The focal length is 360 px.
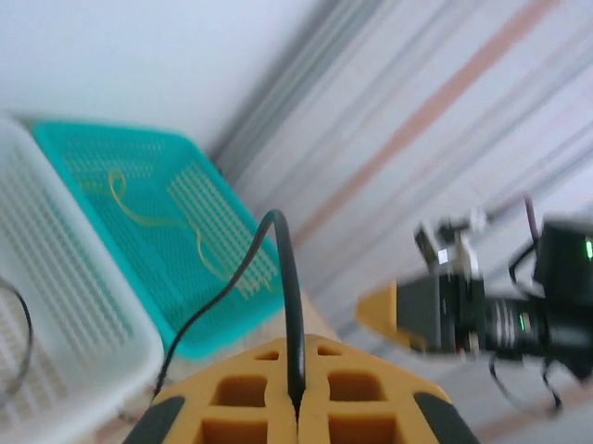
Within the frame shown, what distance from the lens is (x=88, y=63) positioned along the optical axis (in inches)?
20.91

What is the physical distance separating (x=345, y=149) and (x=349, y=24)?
0.25m

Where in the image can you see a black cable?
(295, 315)

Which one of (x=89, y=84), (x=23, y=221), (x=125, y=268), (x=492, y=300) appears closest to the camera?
(x=492, y=300)

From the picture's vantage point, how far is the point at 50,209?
385 millimetres

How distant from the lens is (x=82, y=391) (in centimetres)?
35.6

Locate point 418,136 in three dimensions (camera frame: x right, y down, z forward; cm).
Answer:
(23.7, -15.7, 68.0)

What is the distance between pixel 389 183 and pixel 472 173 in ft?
0.49

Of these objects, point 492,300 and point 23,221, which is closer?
point 492,300

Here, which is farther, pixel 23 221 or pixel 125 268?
pixel 23 221

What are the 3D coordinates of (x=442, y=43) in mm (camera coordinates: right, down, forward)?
(268, -317, 641)

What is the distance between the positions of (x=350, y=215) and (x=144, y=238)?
40.9 centimetres

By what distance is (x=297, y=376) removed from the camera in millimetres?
68

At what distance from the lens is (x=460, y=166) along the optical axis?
65.1cm

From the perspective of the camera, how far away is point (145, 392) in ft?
1.34

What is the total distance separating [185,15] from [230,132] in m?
0.33

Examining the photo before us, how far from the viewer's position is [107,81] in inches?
22.72

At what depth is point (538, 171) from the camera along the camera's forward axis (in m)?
0.59
